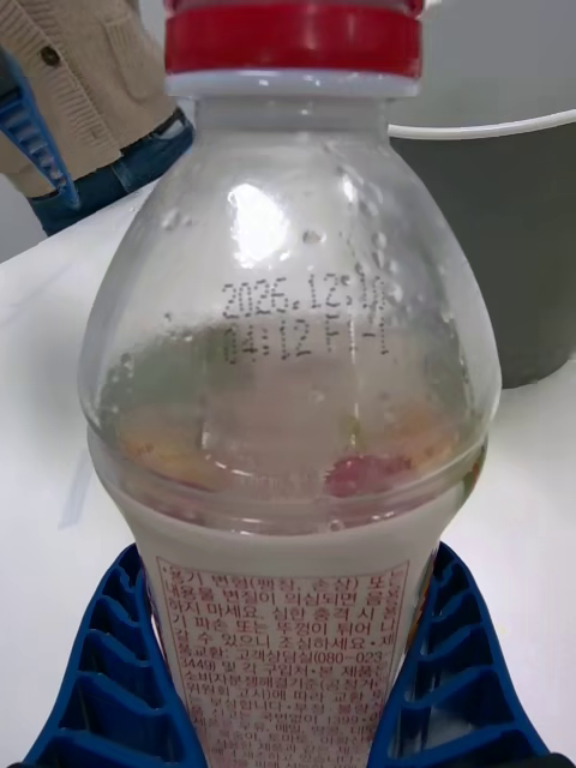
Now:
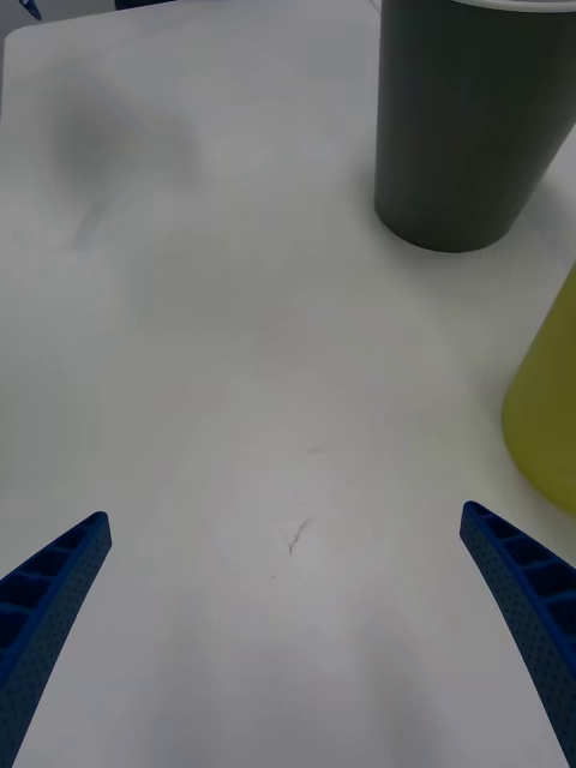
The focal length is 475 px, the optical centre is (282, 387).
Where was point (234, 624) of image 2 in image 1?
out of view
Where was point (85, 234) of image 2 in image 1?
[79, 502]
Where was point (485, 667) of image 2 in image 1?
out of view
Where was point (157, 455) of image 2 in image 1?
out of view
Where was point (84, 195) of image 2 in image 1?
[70, 448]
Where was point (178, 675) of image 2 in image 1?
out of view
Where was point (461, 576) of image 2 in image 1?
out of view
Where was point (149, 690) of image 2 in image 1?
out of view
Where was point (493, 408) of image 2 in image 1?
out of view
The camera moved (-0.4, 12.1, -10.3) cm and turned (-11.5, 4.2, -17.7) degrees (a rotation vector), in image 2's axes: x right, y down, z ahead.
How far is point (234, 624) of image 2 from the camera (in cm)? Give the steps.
Match in image 1: out of view, so can't triangulate
Estimated depth ≈ 31.9 cm
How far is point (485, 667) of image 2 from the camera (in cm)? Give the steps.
Match in image 1: out of view, so can't triangulate
Estimated depth ≈ 31.0 cm
